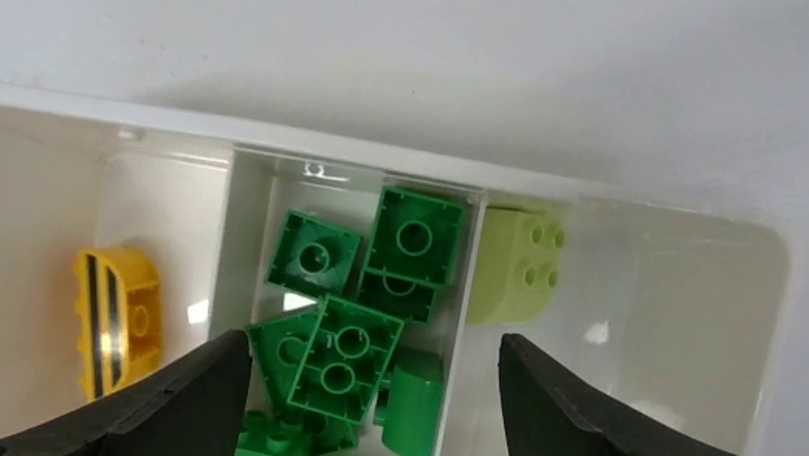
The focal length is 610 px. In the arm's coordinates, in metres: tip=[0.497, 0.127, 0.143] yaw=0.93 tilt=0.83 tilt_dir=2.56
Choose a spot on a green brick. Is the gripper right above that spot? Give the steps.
Green brick: at (316, 250)
Spot straight below the gripper: (395, 308)
Gap right in the image ≈ -0.033 m
Gap up in the image ≈ 0.021 m
Image right, in the arm's axes = (cos(yaw), sin(yaw)) = (cos(0.93), sin(0.93)) = (0.598, 0.802)
Image up, in the arm's axes = (-sin(yaw), cos(yaw)) = (-0.802, 0.598)
Move = gap right * image right + gap up * image up = -0.033 * (0.598, 0.802) + 0.021 * (-0.802, 0.598) = (-0.037, -0.014) m
Target = tip + move = (0.497, 0.127) + (-0.037, -0.014) = (0.460, 0.113) m
Length of the move = sqrt((-0.037)^2 + (-0.014)^2) = 0.040 m
Lined up (within 0.02 m)? 0.040 >= 0.02, so no
